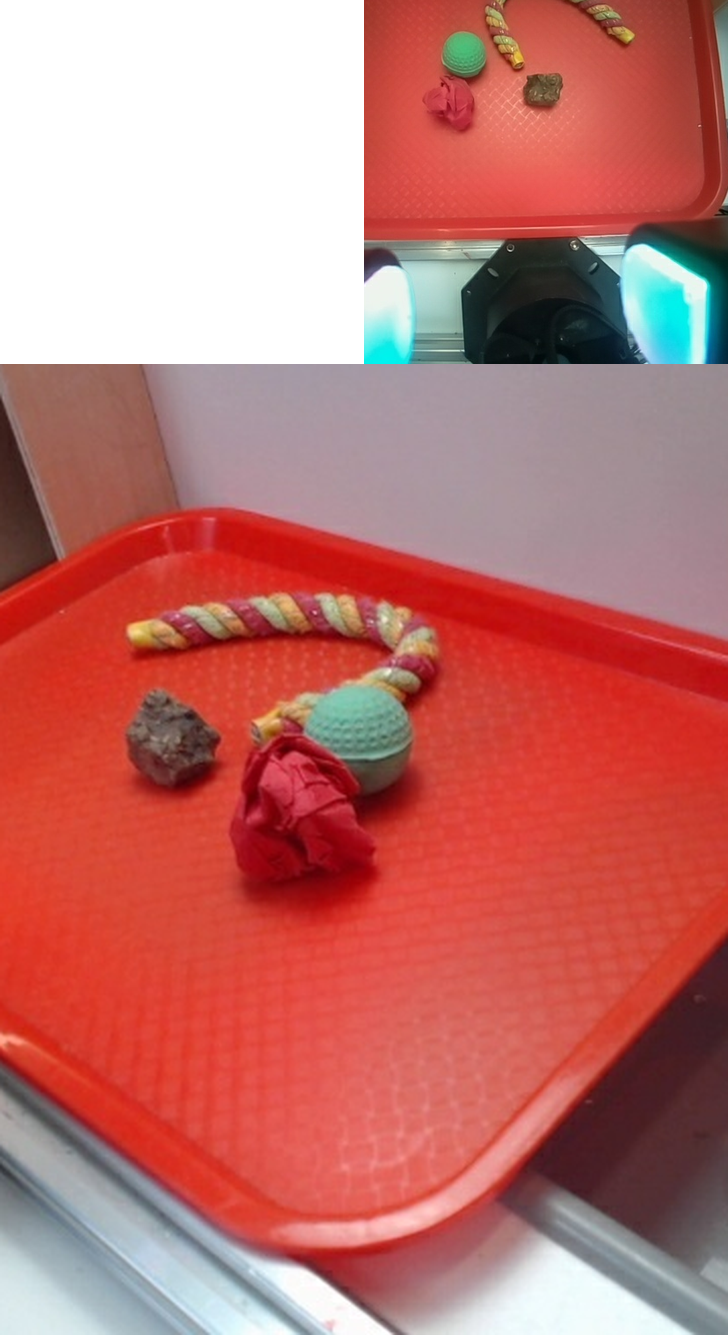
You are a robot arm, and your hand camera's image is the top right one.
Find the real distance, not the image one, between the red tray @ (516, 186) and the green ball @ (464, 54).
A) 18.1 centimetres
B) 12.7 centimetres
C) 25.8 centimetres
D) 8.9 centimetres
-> B) 12.7 centimetres
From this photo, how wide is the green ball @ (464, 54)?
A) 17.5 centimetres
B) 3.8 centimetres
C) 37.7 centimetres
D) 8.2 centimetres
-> B) 3.8 centimetres
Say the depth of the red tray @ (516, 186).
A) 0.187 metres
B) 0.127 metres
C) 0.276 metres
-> C) 0.276 metres
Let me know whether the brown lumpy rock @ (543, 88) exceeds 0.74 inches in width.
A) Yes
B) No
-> A) Yes
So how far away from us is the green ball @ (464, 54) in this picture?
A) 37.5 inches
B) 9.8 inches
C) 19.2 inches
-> B) 9.8 inches
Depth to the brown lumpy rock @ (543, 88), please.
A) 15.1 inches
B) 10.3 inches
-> B) 10.3 inches
